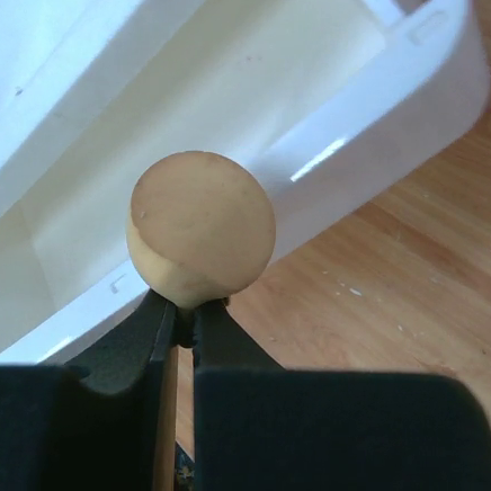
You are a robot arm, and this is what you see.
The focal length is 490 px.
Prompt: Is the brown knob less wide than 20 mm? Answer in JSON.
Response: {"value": false}

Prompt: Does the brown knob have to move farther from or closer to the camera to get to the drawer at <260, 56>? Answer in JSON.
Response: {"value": "farther"}

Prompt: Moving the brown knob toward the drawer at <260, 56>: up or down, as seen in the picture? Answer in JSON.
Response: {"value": "up"}

